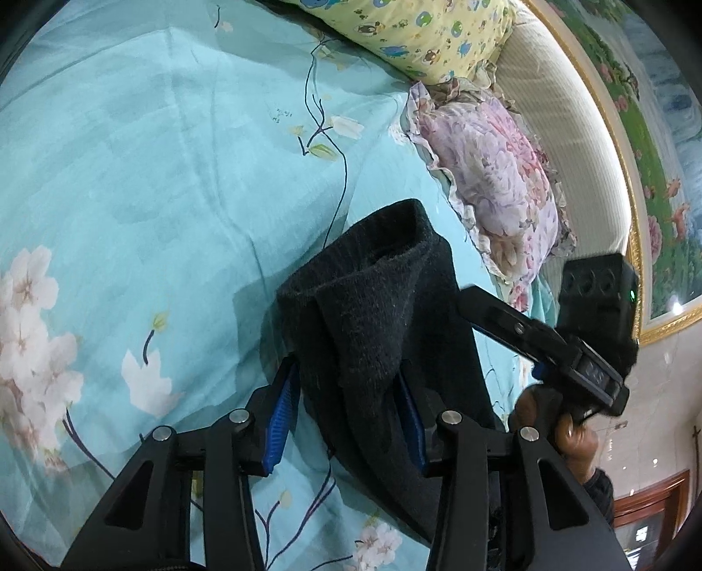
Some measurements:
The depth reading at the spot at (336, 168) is 135mm.
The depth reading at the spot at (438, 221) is 281mm.
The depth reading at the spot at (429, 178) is 293mm.
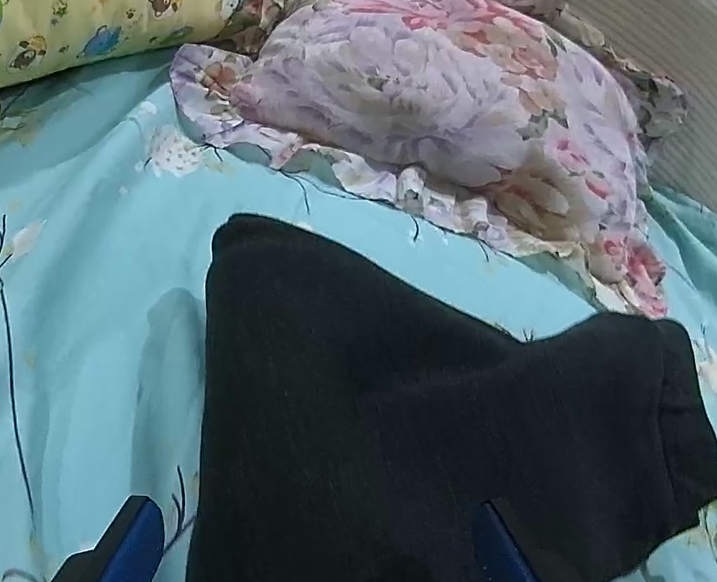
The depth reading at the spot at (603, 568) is 153mm.
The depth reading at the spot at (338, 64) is 368mm.
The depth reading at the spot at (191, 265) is 250mm.
